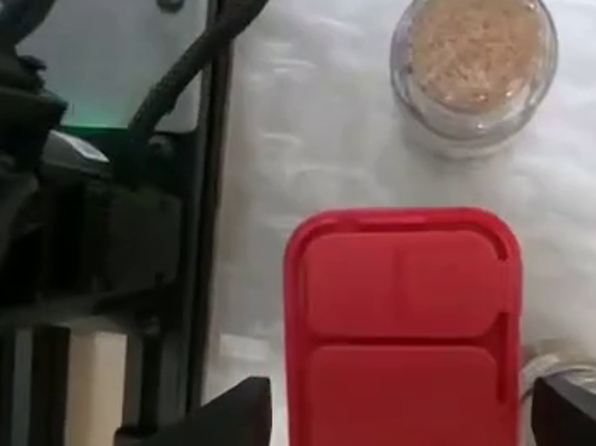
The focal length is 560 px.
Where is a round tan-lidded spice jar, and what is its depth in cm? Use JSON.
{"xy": [476, 47], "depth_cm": 12.9}
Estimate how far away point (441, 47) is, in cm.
12.9
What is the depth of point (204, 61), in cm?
15.2
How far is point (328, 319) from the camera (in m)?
0.110
